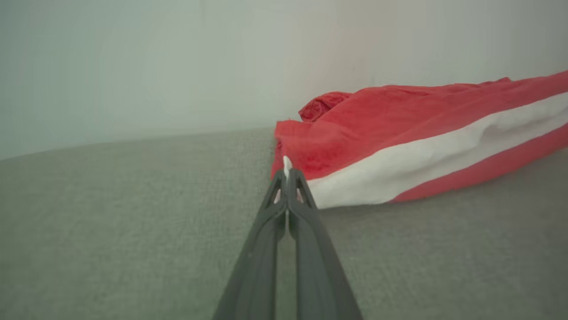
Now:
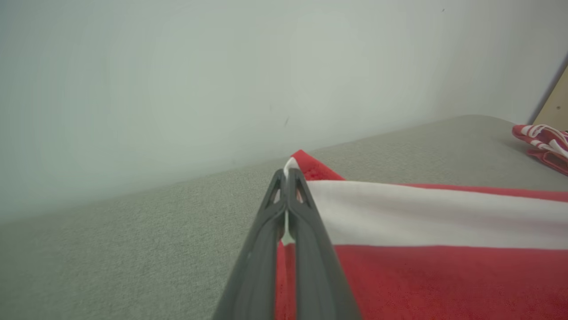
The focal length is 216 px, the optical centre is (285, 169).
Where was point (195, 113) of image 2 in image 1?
[275, 72]
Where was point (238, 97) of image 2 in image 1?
[324, 56]
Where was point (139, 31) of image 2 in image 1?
out of view
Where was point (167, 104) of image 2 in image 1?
[248, 59]
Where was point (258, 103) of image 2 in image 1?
[344, 66]
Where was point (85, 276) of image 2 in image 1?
[185, 229]
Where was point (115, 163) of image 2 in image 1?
[188, 122]
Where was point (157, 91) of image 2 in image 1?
[241, 43]
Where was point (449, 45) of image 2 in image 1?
out of view
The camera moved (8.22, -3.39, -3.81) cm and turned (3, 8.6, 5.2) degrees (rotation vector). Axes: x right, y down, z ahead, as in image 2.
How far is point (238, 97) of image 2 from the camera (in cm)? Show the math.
Match in image 1: (324, 56)
Lens distortion: small
With the camera's turn undone = (324, 56) rotated by (-3, -8.6, -5.2) degrees = (281, 70)
Parallax in x = 281 - 238 = 43 px
Pixels from centre = 281 - 285 = -4 px
Depth = (focal length * move right - pixels from centre * move ahead) / parallax = (216 * 8.22 - (-4) * (-3.81)) / 43 = (1775.52 - 15.24) / 43 = 1760.28 / 43 = 40.9 cm
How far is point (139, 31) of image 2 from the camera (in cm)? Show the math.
Match in image 1: out of view, so can't triangulate
Depth by eye ~ 30.3 cm
